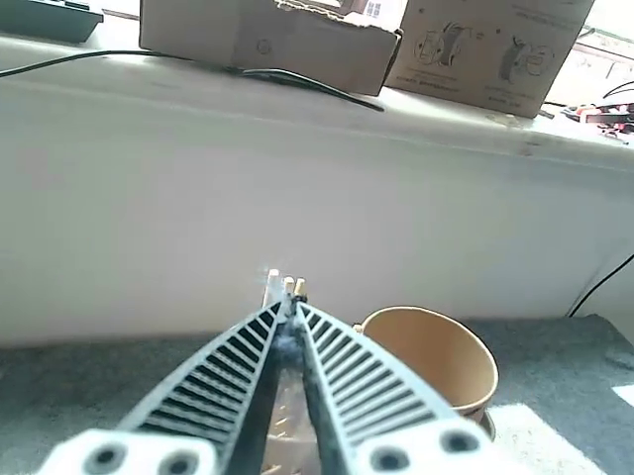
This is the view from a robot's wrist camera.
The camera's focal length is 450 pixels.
What's the depth of the surface at column 120, row 124 in this frame? 33.9 cm
What's the depth of the surface at column 629, row 354 in this frame? 61.8 cm
What's the depth of the surface at column 192, row 252 in this frame? 42.5 cm
